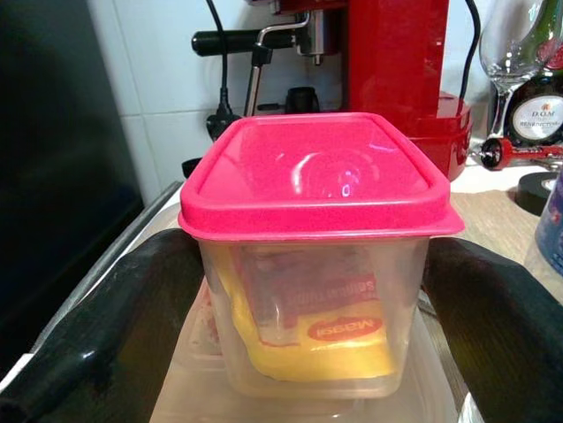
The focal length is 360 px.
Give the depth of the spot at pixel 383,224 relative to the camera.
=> around 8.1 centimeters
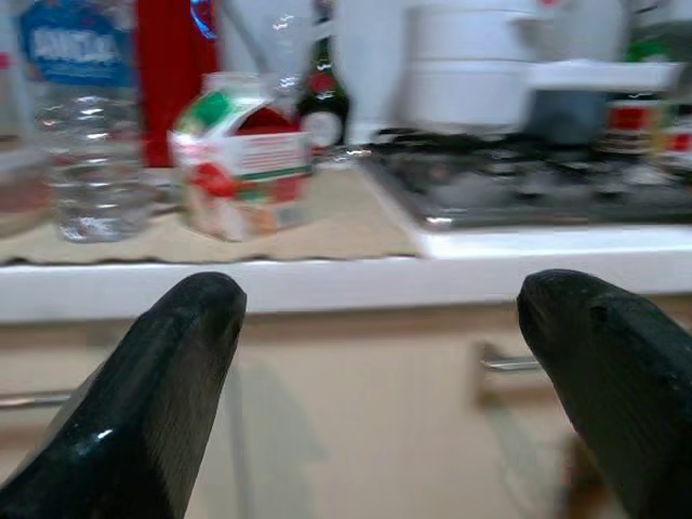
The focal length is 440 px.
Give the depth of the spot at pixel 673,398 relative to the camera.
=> around 5.7 centimeters
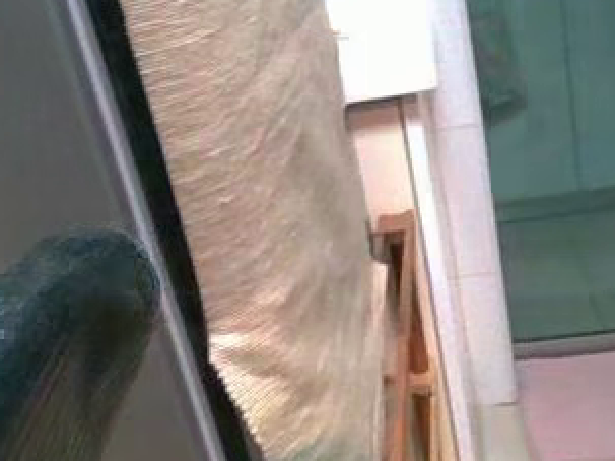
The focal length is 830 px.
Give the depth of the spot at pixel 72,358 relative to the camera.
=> around 7.8 centimeters
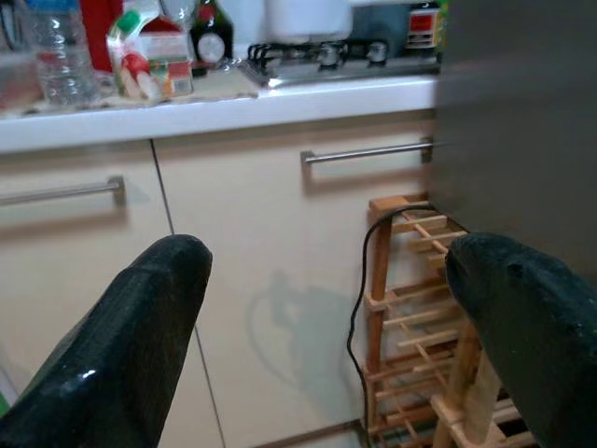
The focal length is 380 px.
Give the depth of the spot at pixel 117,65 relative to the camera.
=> around 47.2 centimeters
